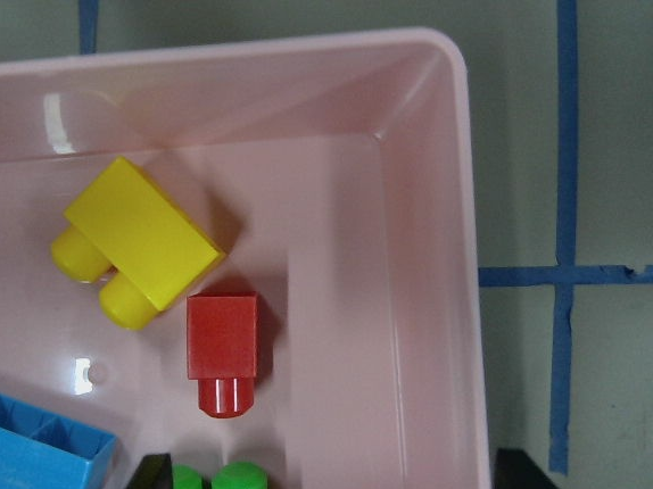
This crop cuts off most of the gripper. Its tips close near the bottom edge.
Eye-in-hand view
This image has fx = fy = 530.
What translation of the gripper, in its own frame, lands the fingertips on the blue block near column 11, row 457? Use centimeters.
The gripper should go 14.0 centimeters left, 3.3 centimeters down and 7.7 centimeters forward.
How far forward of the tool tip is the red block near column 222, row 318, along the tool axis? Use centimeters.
7.9 centimeters.
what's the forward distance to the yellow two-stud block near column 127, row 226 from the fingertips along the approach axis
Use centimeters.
The yellow two-stud block near column 127, row 226 is 8.6 centimeters ahead.
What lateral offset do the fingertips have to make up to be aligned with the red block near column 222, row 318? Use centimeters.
Looks like 4.3 centimeters left.
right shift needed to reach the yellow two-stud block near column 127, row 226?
no
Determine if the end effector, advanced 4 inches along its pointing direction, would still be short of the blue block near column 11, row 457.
no
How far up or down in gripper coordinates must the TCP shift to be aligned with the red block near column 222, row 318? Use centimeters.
For the arm to point straight at the red block near column 222, row 318, its up/down shift in gripper coordinates is 3.1 centimeters up.
